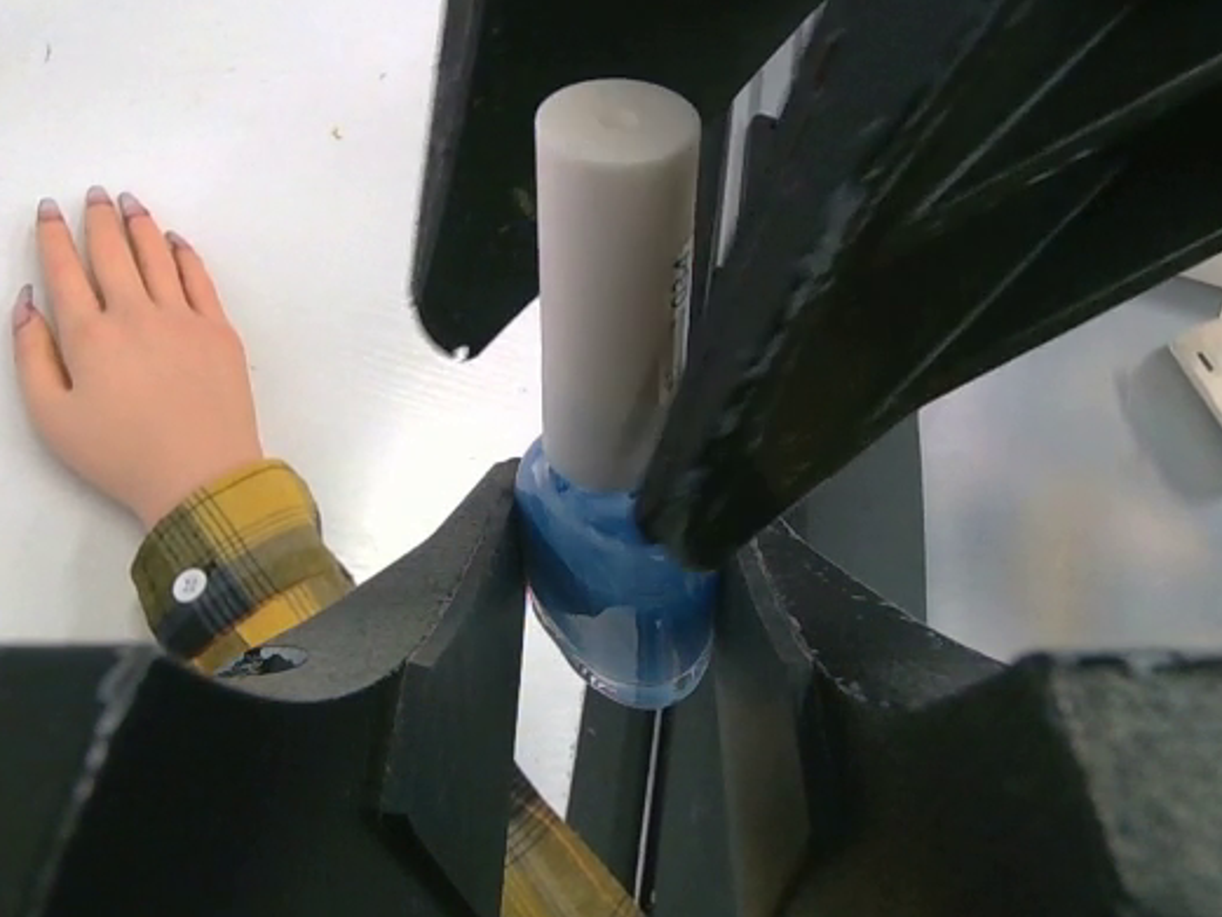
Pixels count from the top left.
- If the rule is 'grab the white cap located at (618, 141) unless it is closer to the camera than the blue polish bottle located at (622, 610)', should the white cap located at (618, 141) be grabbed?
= no
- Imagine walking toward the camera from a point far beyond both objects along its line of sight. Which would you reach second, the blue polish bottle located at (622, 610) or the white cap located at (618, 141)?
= the white cap
